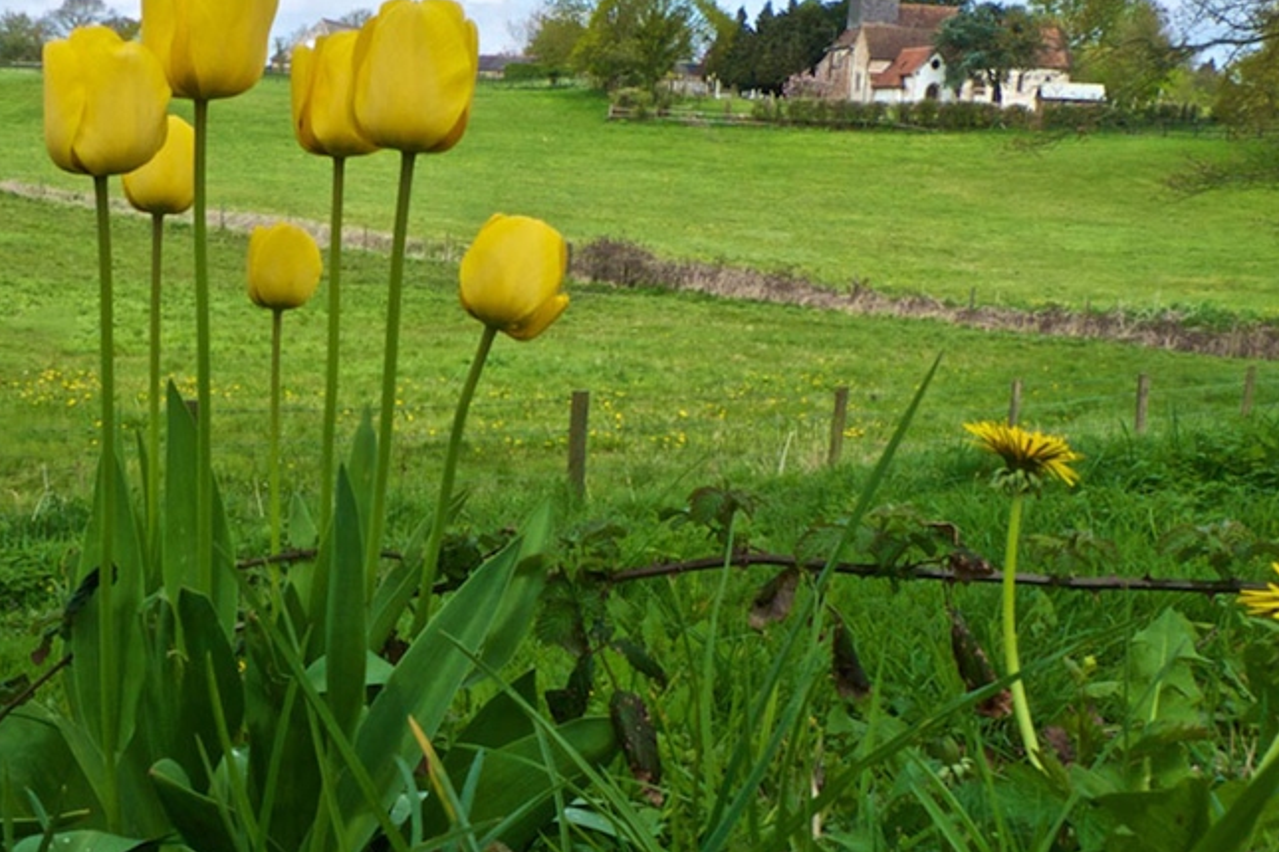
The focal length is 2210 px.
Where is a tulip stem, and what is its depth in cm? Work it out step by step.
Pixel: (106, 508)
Opposite edges: (106, 175), (112, 829)
Size in pixels = sqrt((112 - 106)^2 + (829 - 175)^2) = 654 px
Real size: about 31.3 cm
Distance from the camera = focal length * real size / size in pixels = 2210 * 31.3 / 654 = 105.8 cm
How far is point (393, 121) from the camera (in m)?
1.088
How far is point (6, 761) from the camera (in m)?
1.177
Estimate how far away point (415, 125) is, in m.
1.091
